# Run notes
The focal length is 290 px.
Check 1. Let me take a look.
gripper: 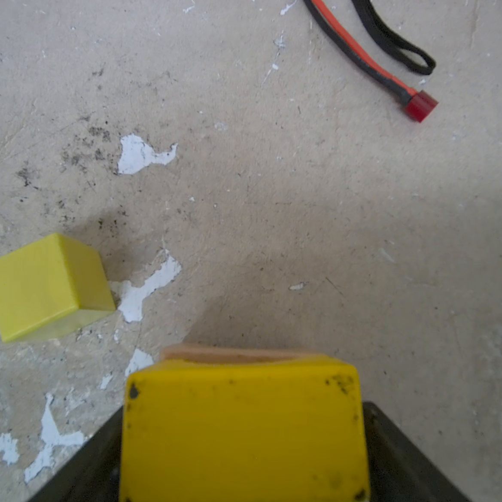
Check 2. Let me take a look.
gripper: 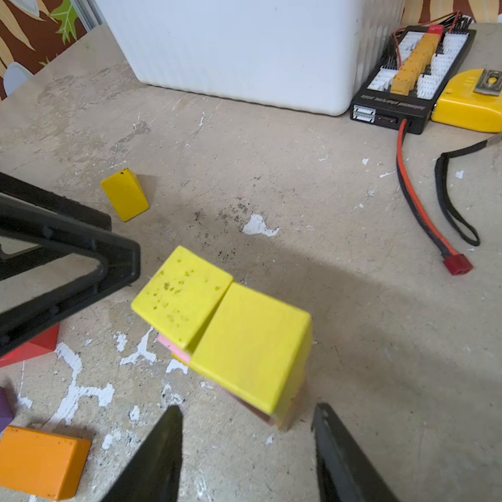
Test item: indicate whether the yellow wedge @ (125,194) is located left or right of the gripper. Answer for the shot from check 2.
Left
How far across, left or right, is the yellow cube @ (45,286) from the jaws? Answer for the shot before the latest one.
Left: 7.3 centimetres
